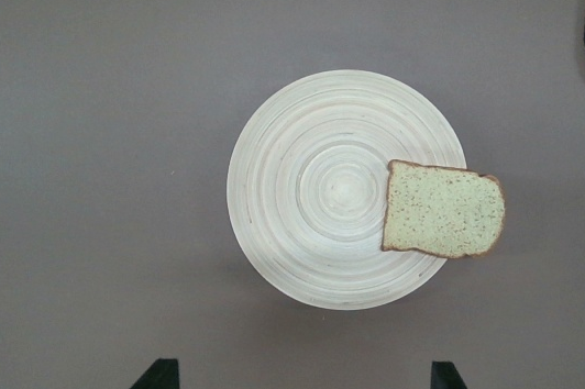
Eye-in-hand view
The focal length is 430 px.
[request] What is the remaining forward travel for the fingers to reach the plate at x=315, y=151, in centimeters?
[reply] The fingertips would draw even with the plate after a forward move of 39.2 centimeters.
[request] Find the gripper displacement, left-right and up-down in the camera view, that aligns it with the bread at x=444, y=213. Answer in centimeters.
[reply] Aligning the claw with the bread at x=444, y=213 in the gripper's own frame takes 14.3 centimeters to the right and 2.4 centimeters up.
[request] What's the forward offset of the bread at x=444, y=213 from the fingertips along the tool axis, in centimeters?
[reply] The approach-axis offset between the TCP and the bread at x=444, y=213 is 35.5 centimeters.
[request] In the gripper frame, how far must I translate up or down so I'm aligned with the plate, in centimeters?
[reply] The gripper-frame vertical offset from the gripper line to the plate comes out to 10.1 centimeters up.
